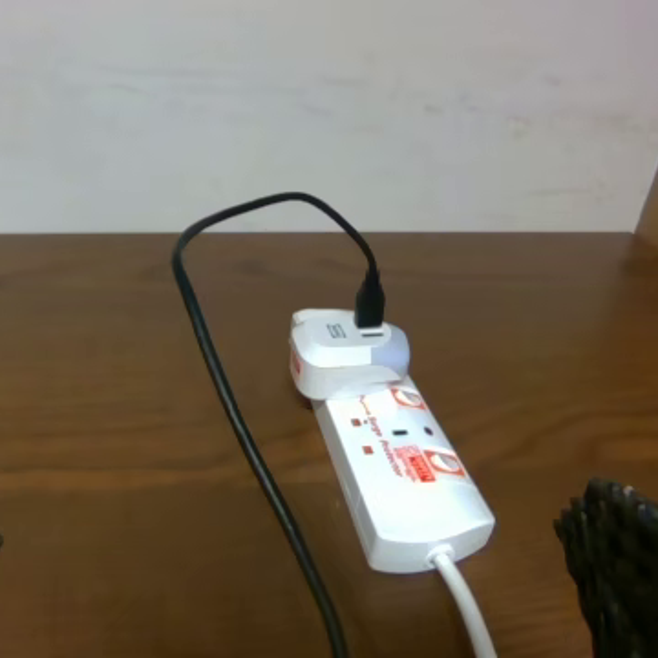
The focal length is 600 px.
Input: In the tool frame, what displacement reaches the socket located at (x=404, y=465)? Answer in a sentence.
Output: You'd move 7.2cm to the right, 12.0cm down and 17.6cm forward.
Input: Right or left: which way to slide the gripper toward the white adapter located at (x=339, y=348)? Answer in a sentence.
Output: It's right for the white adapter located at (x=339, y=348).
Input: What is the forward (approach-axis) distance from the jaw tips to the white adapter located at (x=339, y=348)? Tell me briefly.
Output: 23.5cm along the approach axis.
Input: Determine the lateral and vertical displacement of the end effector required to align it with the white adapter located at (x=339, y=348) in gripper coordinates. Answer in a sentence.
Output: Move 4.3cm to the right and 8.3cm down.
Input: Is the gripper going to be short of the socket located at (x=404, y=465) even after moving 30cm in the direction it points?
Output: No.
